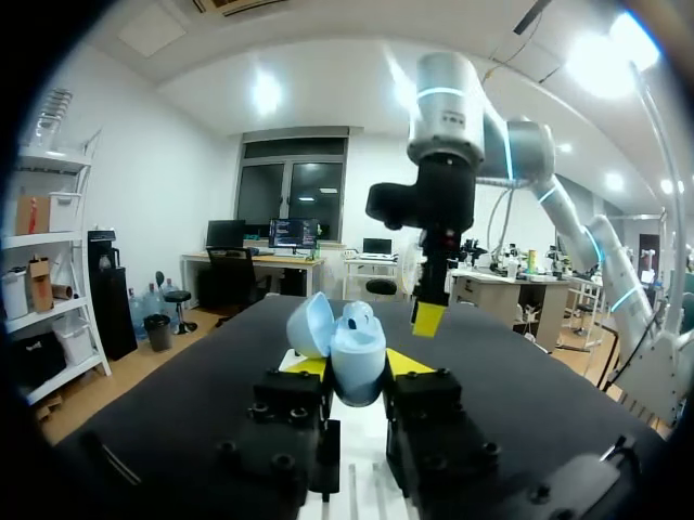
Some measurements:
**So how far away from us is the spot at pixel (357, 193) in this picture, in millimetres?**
2745 mm

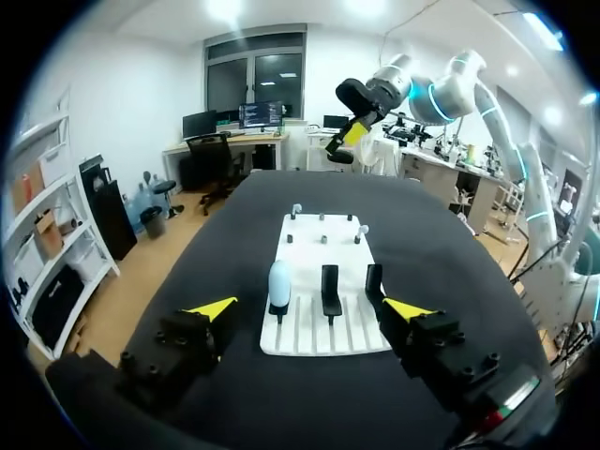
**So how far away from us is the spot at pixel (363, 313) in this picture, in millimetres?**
221 mm

